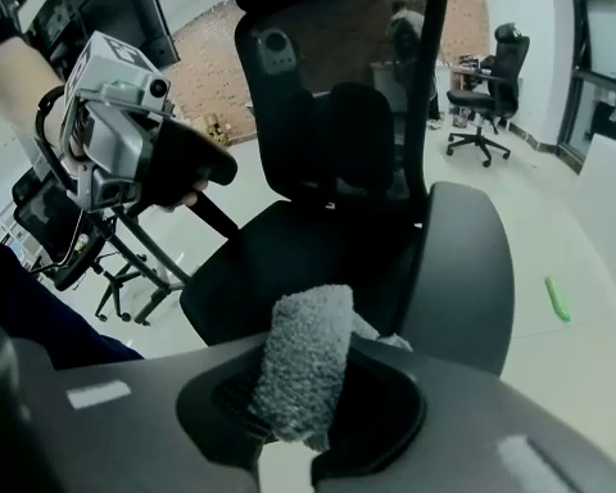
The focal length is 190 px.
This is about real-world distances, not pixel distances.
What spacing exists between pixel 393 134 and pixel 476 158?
6.009 ft

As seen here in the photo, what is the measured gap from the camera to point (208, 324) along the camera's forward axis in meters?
0.394

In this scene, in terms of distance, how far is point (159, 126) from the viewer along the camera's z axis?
12.3cm

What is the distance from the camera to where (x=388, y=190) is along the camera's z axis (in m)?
0.379

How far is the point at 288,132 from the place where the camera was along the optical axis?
441 millimetres

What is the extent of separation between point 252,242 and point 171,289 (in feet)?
2.826

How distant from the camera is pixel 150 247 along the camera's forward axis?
30.27 inches

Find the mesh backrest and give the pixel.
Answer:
(338,99)

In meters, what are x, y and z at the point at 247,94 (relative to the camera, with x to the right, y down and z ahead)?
(-1.078, -2.651, 2.749)

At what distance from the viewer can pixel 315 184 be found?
49.7 centimetres

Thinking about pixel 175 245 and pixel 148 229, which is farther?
pixel 148 229

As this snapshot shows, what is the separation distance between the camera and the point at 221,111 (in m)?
3.041

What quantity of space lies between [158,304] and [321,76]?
1.356 m

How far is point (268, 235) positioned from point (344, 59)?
0.450 metres

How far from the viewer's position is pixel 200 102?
290.7 centimetres

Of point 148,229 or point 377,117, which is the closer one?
point 377,117

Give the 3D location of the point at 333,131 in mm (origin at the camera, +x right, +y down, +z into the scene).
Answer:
(54, -248, 377)

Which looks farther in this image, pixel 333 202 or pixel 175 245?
pixel 175 245
